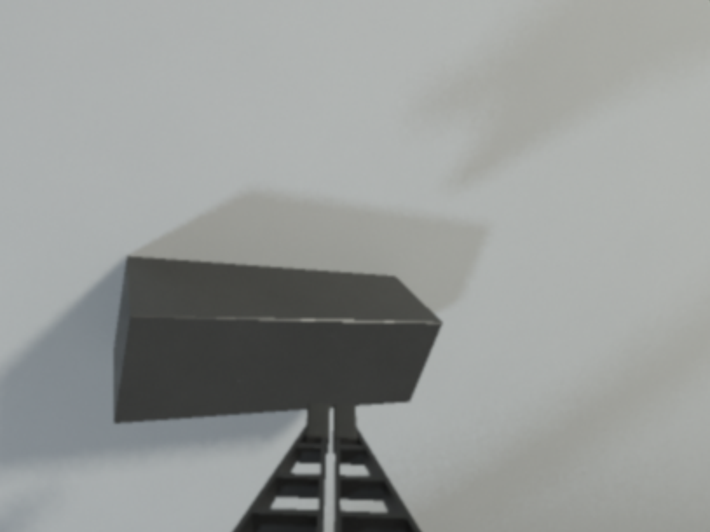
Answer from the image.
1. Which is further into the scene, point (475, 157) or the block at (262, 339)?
point (475, 157)
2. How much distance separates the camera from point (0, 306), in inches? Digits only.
7.5
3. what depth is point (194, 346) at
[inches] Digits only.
7.2
